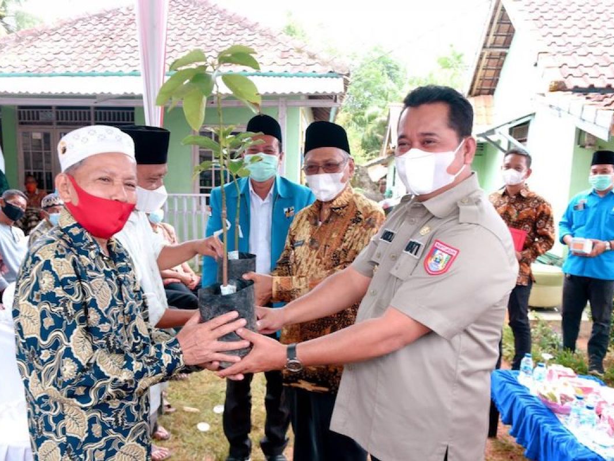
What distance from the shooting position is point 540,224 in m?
4.48

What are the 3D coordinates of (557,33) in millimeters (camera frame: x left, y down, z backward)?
(-5044, -3965, -9537)

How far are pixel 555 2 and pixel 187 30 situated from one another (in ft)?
27.4

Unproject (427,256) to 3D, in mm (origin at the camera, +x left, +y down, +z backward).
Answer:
(-394, 84, -1543)

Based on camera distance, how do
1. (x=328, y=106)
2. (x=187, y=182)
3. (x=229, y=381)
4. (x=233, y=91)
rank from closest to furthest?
(x=233, y=91)
(x=229, y=381)
(x=328, y=106)
(x=187, y=182)

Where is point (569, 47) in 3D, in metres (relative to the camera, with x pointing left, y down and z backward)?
(-4.99, -3.47, -9.01)

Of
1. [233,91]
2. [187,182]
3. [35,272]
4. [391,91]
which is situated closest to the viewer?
[35,272]

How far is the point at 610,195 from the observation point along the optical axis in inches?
192

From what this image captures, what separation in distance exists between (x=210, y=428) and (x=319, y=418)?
1887 mm

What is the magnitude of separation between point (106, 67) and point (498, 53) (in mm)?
9230

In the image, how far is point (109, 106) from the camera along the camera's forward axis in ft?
31.7

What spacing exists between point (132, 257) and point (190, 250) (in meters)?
0.39

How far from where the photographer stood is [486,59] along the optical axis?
12.0 m

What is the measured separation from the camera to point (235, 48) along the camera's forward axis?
156 centimetres

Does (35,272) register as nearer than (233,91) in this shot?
Yes

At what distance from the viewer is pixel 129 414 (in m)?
1.55

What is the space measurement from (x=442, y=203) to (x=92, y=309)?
1195 mm

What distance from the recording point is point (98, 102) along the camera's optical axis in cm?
831

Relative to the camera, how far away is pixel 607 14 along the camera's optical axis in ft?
33.9

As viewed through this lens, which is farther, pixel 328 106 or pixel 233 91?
pixel 328 106

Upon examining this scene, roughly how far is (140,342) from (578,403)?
8.95ft

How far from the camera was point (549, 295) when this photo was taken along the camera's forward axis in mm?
7293

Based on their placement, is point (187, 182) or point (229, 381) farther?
point (187, 182)
